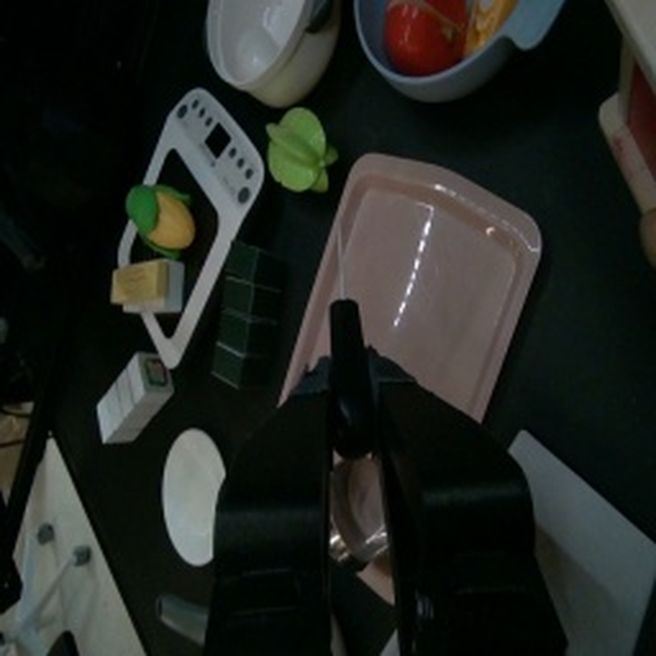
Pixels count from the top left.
Less than 53cm from the camera: is that where the white dish located at <193, 490> is? (yes/no)
yes

What distance is there between the tomato bowl located at <434, 34> and point <152, 385>?
roughly 36.6cm

Let me know the depth of the knife located at <342, 357>.
roughly 12.8cm

Which has the larger depth value, point <152, 385> or the tomato bowl located at <434, 34>?
point <152, 385>

Checking: how far is the white dish located at <193, 490> from the pink plate located at <442, 265>?
roughly 30.7cm

does the pink plate located at <442, 265> sit further than 60cm away from the lens
(yes/no)
no

distance camera point <424, 452>
roughly 8.3cm

